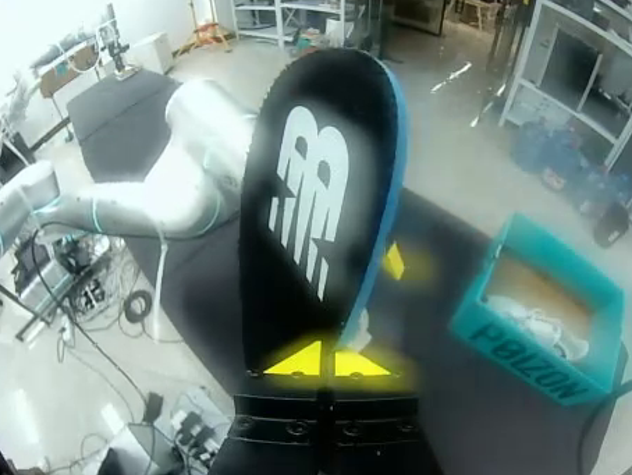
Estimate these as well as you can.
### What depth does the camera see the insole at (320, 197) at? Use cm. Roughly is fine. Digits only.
12

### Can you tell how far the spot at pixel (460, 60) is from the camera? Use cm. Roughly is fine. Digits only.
338

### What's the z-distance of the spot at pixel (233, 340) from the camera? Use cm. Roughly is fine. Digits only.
60

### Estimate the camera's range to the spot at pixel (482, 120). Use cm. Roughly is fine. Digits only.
241

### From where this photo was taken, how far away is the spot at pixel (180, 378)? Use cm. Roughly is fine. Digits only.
122

